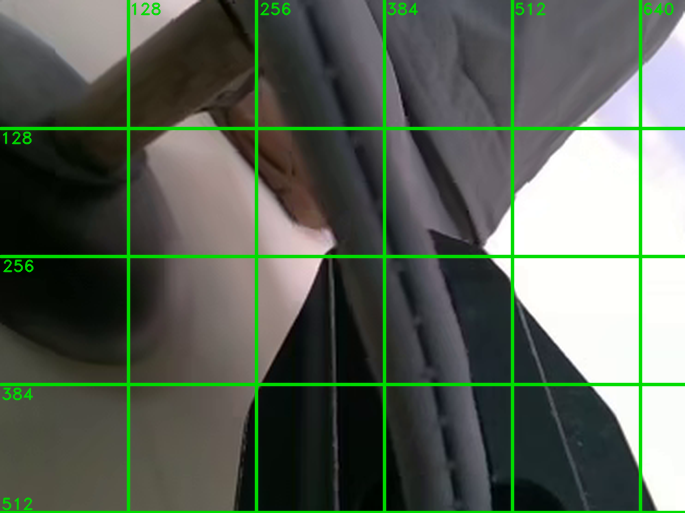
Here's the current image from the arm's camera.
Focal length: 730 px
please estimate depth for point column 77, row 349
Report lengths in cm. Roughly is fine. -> 18 centimeters
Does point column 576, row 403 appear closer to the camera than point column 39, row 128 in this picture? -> Yes
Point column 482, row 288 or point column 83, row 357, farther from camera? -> Point column 83, row 357
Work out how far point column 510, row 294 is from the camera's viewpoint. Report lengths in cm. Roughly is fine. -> 7 centimeters
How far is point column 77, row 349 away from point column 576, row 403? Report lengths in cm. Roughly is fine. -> 15 centimeters
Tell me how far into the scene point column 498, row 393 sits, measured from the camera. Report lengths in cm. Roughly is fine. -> 6 centimeters
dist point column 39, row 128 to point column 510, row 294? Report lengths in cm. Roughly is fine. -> 17 centimeters
